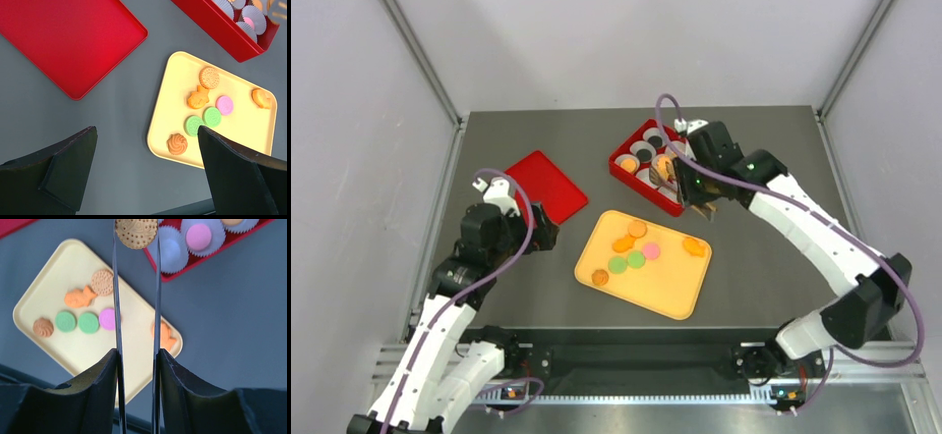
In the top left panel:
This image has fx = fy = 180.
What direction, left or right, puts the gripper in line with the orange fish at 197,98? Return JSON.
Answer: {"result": "right"}
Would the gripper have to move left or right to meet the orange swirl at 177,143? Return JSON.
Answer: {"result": "right"}
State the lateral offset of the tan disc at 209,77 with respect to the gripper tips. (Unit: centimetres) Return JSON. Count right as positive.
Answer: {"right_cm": 14}
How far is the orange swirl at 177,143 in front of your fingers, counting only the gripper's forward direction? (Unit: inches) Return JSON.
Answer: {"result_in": 3}
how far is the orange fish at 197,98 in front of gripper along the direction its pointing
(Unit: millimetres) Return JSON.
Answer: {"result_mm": 165}
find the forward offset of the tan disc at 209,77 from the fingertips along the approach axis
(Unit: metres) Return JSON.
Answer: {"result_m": 0.21}
